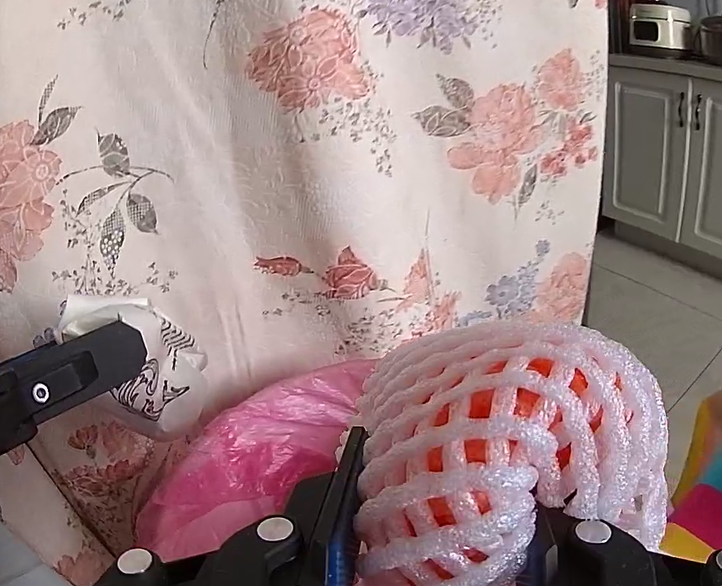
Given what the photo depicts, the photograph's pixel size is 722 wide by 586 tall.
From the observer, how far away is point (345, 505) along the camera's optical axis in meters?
0.088

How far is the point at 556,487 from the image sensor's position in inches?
3.09

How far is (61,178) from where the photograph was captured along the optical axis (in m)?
0.233

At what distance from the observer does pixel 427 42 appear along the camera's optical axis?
33.0cm

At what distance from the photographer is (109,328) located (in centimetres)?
13.1

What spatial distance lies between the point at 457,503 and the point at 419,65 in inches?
13.32

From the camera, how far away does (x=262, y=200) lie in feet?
1.045

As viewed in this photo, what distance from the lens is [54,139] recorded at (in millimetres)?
223

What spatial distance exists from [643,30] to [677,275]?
0.976m

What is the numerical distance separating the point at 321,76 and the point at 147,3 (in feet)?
0.428

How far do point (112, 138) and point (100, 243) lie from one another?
0.220 feet

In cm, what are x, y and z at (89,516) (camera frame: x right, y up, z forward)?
(-21.7, -16.3, 28.7)

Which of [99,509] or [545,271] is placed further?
[545,271]

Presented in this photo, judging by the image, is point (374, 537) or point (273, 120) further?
point (273, 120)

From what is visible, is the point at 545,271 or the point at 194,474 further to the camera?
the point at 545,271

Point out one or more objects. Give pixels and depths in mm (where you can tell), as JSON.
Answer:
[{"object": "cup", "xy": [162, 388], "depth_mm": 167}, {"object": "white-and-orange foam fruit net", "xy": [504, 471]}]

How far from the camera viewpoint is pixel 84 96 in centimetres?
23.6

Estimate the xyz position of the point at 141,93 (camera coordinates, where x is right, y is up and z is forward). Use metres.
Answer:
(-0.144, 0.128, 0.259)
